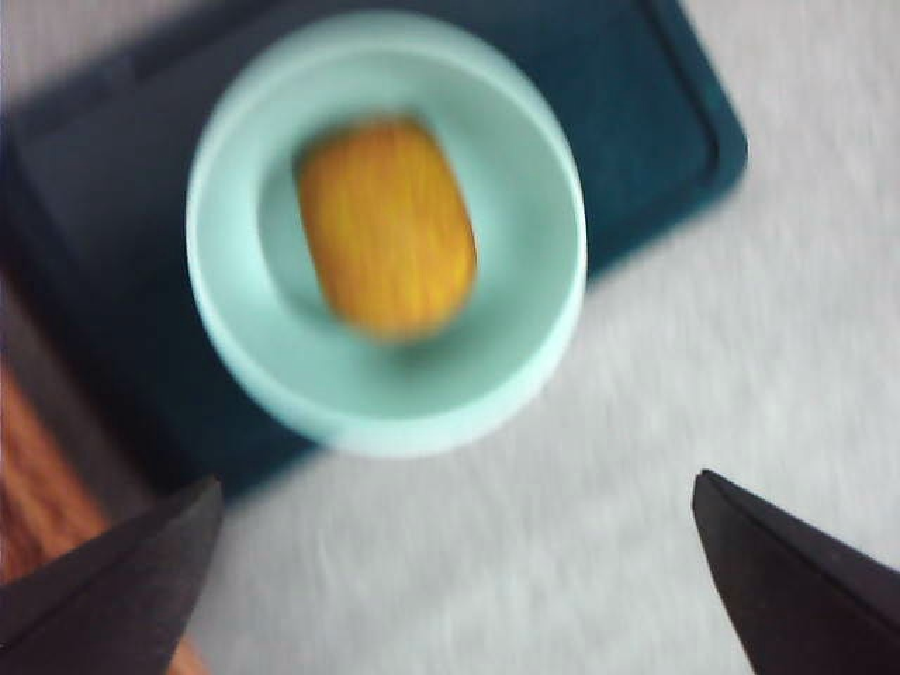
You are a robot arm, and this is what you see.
(1) sideways move needed to align with the orange fruit at (387, 227)? Reply in plain English.
Solution: The horizontal offset in the image from the tool tip to the orange fruit at (387, 227) is 2.5 cm to the left.
(2) the teal bowl at (542, 184) less than 5.5 cm from the end effector fingertips
Solution: no
(3) In the camera on the hand, the orange fruit at (387, 227) is how much up or down from the gripper center line? Reply in plain English.
Solution: In the end effector's frame, the orange fruit at (387, 227)'s up/down displacement from the approach line is 3.2 cm up.
(4) How far is the orange fruit at (387, 227) in front of your fingers, counting only the gripper's forward direction? Reply in plain English.
Solution: The remaining forward travel before the fingers are even with the orange fruit at (387, 227) is 10.2 cm.
